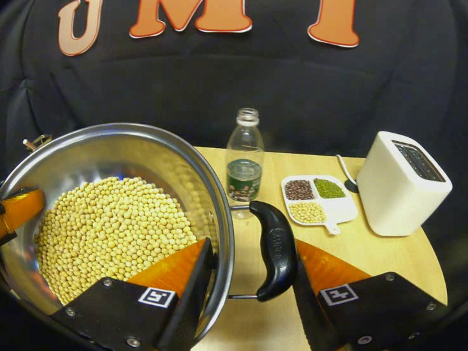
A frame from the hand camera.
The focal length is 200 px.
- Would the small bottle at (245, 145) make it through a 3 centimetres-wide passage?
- no
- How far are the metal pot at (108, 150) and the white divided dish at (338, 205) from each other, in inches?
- ~16.6 inches
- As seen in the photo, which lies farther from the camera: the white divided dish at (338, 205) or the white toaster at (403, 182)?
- The white divided dish is more distant.
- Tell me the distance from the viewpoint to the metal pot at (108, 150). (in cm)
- Somewhere near 20.5 centimetres.
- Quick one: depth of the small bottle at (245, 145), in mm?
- Maybe 291 millimetres.
